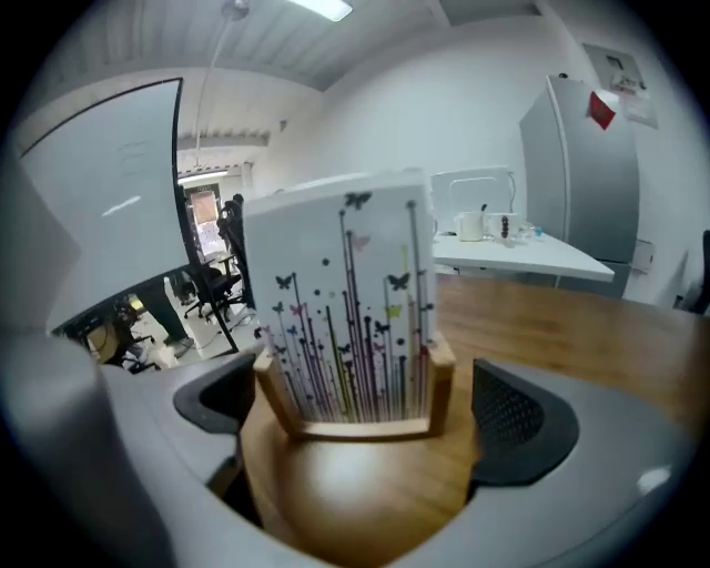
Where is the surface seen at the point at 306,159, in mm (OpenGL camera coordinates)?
(-736, 1784, -2071)

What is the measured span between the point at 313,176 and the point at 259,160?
2.346m

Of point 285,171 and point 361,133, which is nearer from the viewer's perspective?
point 361,133

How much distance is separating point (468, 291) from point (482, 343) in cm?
11.8

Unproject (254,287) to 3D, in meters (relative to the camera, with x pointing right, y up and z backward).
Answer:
(-0.068, -0.004, -0.101)

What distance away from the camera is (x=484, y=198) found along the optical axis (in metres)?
0.483

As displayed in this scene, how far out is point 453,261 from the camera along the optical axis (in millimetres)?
346

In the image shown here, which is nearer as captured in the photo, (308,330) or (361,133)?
(308,330)

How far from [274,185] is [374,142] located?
245.1 centimetres

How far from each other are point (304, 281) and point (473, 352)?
162mm

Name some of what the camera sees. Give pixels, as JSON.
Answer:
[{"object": "card stand", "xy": [442, 383]}]

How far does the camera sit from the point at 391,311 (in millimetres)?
78

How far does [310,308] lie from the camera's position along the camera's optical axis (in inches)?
3.25

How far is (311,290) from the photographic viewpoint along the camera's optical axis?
0.081 m

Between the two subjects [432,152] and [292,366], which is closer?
[292,366]

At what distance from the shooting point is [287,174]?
248.5 centimetres

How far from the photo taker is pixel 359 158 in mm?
1553

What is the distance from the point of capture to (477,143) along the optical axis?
2.794 ft
